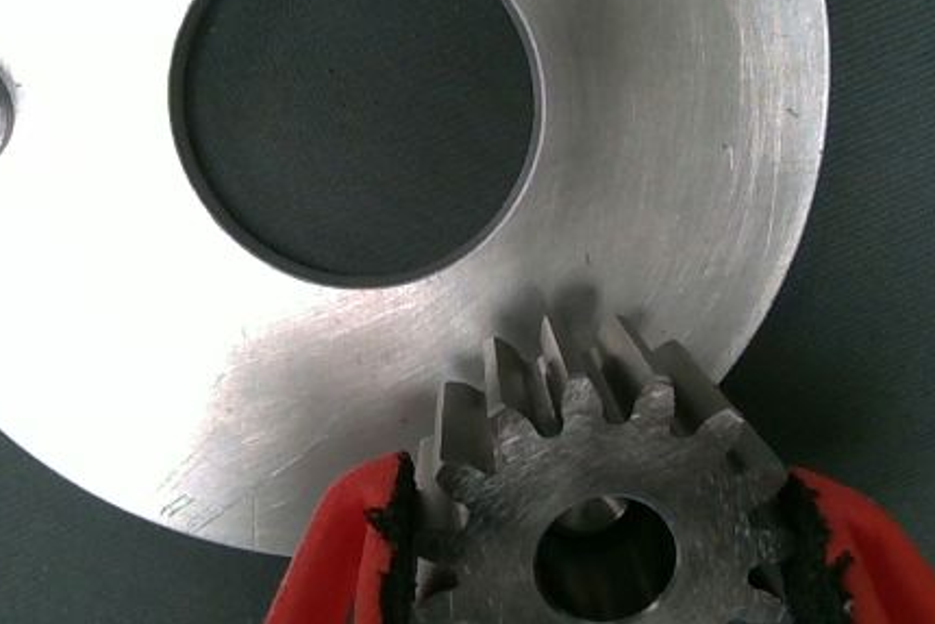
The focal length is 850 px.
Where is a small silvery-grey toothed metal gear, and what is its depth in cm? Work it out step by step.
Pixel: (605, 479)
Edges: (453, 523), (755, 523)
Size in the image = 755 - 453 = 302 px
Physical size ~ 3.2 cm
Distance from the camera = focal length * physical size / size in the image = 850 * 3.2 / 302 = 9.0 cm
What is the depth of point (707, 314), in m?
0.125
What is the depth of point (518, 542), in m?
0.087
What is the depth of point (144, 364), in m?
0.116
